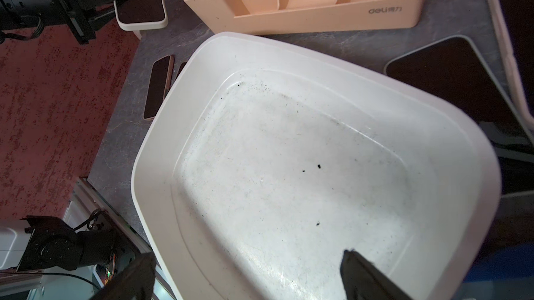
Operator: Give me the in-plane correction for aiming the gripper at the phone @ (x=445, y=68). Measure in mm.
Robot: 200 millimeters to the right / 67 millimeters up
Operator: How far forward, along the gripper's axis, is the phone @ (x=445, y=68) from the tips of the jaws? Measure in mm.
Robot: around 153 millimeters
